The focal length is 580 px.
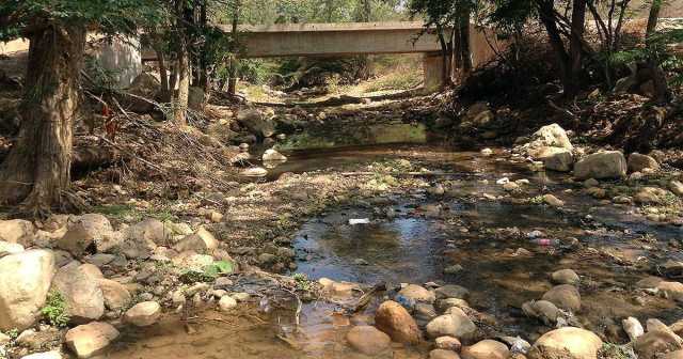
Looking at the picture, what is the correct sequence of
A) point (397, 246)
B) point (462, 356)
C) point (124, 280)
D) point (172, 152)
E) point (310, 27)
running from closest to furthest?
point (462, 356) → point (124, 280) → point (397, 246) → point (172, 152) → point (310, 27)

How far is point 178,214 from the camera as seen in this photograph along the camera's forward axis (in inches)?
326

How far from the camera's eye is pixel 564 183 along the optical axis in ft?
36.3

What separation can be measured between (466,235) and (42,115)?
5.73m

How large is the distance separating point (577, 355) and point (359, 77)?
130ft

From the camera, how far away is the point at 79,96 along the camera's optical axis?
7.91 m

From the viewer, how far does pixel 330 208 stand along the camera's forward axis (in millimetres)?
9414

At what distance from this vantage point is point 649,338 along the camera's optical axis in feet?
14.1

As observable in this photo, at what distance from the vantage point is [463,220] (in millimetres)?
8586

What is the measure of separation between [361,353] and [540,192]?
22.4 feet

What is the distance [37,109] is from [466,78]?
683 inches

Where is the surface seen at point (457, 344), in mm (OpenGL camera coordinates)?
(891, -1269, -4473)

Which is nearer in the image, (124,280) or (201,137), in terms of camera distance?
(124,280)

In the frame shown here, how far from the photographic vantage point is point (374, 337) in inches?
181

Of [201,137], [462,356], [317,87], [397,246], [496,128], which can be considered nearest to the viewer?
[462,356]

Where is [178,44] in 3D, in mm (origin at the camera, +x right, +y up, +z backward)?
(-3048, 2529, -10883)

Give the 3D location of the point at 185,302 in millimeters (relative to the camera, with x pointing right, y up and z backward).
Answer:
(-1413, -1114, -5250)

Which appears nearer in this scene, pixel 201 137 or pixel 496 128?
pixel 201 137

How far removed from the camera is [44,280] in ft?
15.1

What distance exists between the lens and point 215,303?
526 centimetres

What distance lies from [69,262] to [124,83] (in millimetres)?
12936

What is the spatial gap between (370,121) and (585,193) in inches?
575

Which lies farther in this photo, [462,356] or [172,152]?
[172,152]
